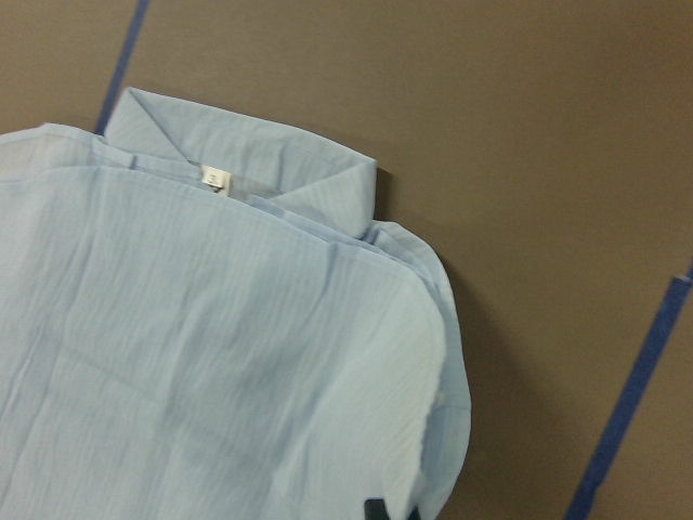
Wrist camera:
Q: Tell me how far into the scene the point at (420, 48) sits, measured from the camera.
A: Roughly 12.3 in.
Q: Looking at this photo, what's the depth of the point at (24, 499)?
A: Roughly 15.1 in.
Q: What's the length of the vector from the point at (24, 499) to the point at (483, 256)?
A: Roughly 15.4 in.
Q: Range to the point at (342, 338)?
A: Roughly 12.1 in.
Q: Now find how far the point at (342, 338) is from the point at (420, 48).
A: Roughly 7.4 in.
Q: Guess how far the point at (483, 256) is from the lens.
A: Roughly 11.7 in.
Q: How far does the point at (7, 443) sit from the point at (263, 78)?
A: Roughly 13.5 in.
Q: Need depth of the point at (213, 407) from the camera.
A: Roughly 13.2 in.
